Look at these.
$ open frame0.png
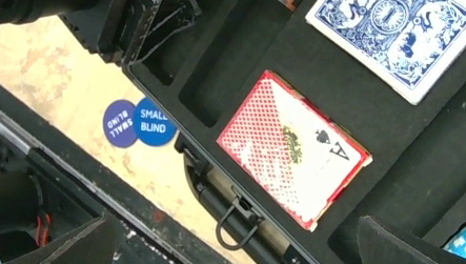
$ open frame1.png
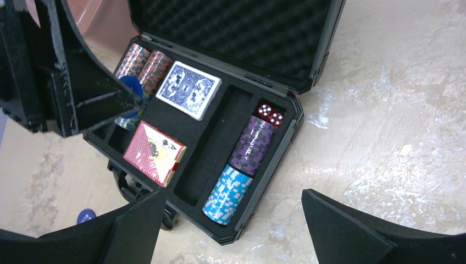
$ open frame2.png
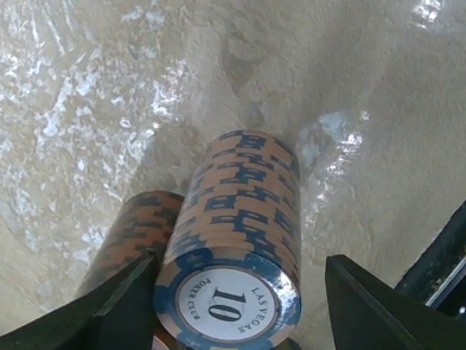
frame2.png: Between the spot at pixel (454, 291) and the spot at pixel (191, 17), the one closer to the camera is the spot at pixel (191, 17).
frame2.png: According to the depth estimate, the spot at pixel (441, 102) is 0.175m from the camera.
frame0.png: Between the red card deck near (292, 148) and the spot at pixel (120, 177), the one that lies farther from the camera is the spot at pixel (120, 177).
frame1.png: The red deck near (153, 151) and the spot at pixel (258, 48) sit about 0.209m from each other.
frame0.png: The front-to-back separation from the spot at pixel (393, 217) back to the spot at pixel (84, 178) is 0.186m.
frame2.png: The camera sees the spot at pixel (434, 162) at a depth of 0.187m.
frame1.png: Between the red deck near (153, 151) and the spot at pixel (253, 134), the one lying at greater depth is the red deck near (153, 151).
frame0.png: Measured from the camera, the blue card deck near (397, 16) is 0.271m away.
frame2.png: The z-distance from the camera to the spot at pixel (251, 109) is 0.183m.
